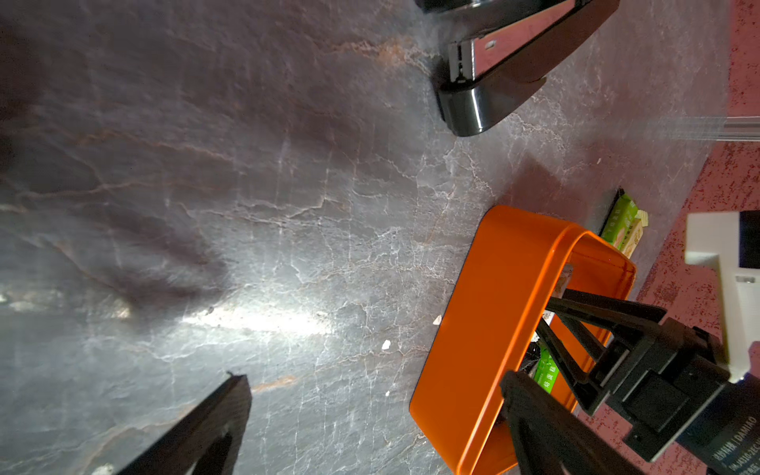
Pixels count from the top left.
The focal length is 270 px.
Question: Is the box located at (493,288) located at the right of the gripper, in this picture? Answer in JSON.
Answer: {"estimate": true}

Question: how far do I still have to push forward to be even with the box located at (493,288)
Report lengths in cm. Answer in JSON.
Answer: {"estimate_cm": 8.5}

